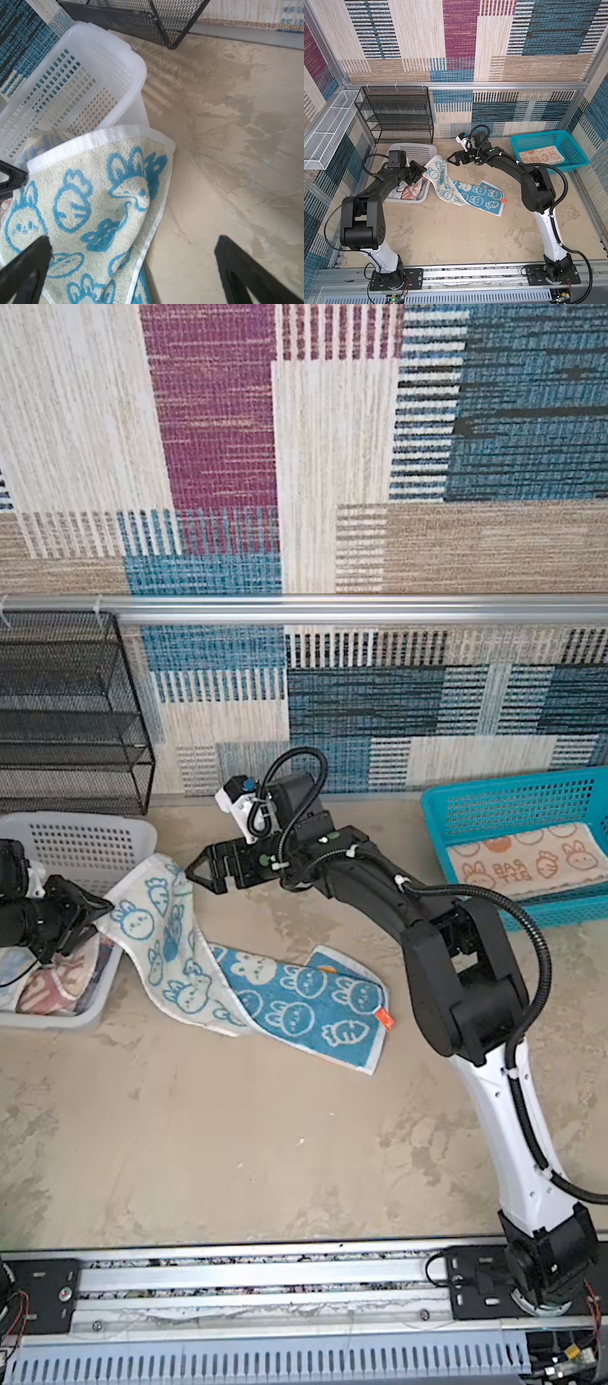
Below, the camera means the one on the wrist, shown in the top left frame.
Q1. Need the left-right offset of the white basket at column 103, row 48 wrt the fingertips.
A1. Left: 0.040 m

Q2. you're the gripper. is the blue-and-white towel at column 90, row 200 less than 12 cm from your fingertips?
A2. Yes

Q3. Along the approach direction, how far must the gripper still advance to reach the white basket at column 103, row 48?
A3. ~0.218 m

